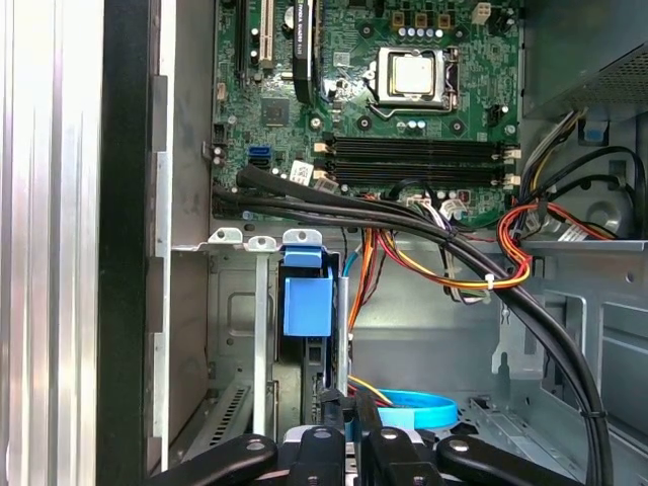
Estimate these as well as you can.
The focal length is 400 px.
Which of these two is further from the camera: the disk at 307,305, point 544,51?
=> Point 544,51 is more distant.
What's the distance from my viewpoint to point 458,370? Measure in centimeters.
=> Looks like 33.8 cm.
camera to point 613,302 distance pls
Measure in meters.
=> About 0.215 m.
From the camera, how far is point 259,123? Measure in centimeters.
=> Point 259,123 sits about 31.7 cm away.
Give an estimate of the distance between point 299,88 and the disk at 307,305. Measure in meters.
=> Roughly 0.163 m.
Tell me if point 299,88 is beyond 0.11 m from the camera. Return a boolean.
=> true
